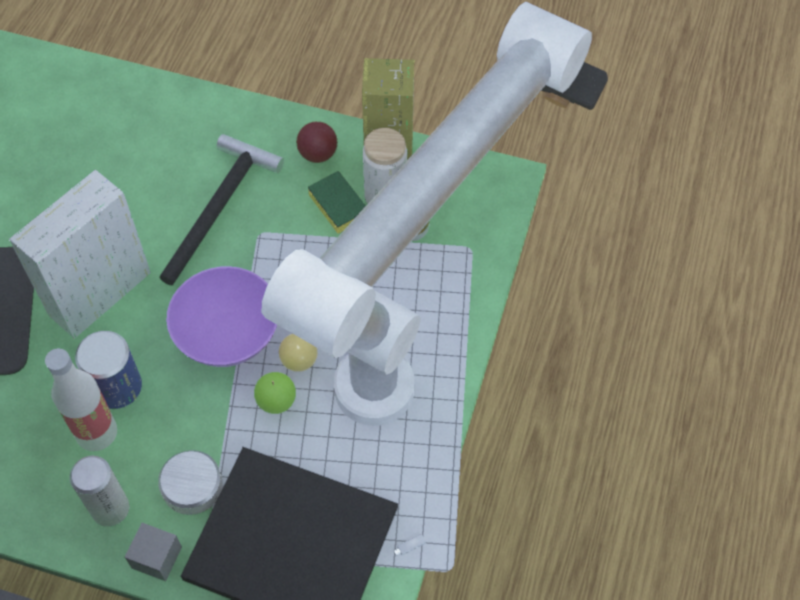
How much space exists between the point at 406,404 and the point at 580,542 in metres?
0.970

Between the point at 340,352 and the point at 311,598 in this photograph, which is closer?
the point at 340,352

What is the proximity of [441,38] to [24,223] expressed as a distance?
63.09 inches

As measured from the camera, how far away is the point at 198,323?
71.37 inches

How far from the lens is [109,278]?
178.4 cm

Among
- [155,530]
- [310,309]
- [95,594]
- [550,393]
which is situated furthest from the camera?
[550,393]

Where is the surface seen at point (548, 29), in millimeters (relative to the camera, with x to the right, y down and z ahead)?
(194, -354, 1587)

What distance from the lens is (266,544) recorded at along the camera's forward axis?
162.9cm

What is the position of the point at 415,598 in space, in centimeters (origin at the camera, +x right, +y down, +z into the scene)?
(2.1, 39.9, 162.1)

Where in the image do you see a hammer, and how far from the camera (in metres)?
(219, 200), 1.905 metres

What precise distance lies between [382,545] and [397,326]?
31.5 centimetres

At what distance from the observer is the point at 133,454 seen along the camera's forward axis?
5.642ft

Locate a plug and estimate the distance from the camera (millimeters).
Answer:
[410,545], 1645 millimeters

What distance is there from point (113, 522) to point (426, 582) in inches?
39.43

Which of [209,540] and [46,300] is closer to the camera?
[209,540]

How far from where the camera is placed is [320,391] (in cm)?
176.6

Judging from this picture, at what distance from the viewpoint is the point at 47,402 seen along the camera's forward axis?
175.9 centimetres

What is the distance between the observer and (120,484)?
5.569 ft

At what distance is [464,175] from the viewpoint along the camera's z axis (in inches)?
58.44
